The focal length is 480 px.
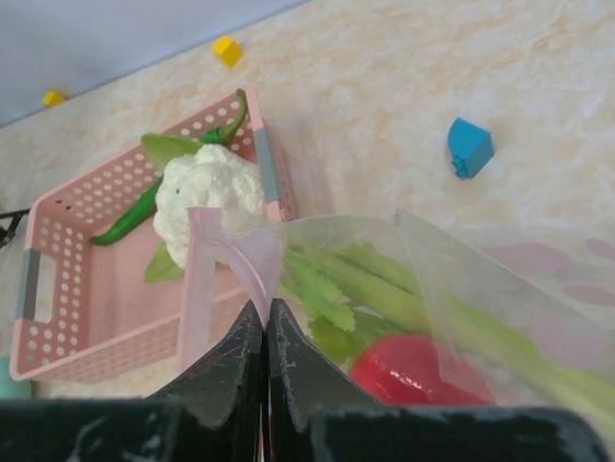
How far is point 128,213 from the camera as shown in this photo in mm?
539

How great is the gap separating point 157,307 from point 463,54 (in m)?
0.39

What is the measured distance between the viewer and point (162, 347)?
416 millimetres

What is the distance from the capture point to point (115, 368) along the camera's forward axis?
43.7 centimetres

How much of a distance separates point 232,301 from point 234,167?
0.437ft

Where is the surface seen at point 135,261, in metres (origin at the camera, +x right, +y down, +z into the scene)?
(-0.196, 0.035, 0.527)

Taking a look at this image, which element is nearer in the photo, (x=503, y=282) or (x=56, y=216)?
(x=503, y=282)

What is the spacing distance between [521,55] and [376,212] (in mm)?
190

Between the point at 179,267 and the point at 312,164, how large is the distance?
6.55 inches

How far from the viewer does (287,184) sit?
0.47 metres

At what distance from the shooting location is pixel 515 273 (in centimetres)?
35.4

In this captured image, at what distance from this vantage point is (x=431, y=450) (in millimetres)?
32

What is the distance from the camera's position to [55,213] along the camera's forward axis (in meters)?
0.52

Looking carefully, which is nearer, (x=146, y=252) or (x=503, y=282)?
(x=503, y=282)

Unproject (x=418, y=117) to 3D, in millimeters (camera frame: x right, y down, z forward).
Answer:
(102, -105, 450)

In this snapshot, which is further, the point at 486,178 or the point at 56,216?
the point at 56,216

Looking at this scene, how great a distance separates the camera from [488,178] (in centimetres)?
39.5

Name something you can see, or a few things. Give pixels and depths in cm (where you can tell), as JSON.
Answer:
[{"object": "green pod", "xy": [145, 206], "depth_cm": 53.3}, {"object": "clear zip-top bag", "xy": [516, 294]}, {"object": "leek stalk", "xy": [429, 306]}, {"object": "red tomato", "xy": [412, 364]}]
